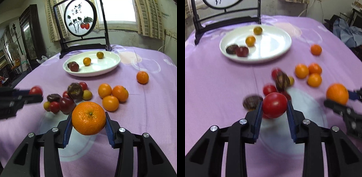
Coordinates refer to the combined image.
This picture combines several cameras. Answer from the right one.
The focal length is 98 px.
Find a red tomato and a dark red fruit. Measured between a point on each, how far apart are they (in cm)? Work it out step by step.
Red tomato: at (274, 104), depth ≈ 10.4 cm
Dark red fruit: at (242, 51), depth ≈ 25.9 cm
Offset in the image plane ≈ 13.9 cm
Depth offset = 25.9 - 10.4 = 15.5 cm
Total distance = sqrt(offset in the image plane^2 + depth offset^2) = sqrt(13.9^2 + 15.5^2) = 20.8 cm
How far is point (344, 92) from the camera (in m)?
0.131
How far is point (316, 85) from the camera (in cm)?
23.1
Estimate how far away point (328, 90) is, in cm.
15.0
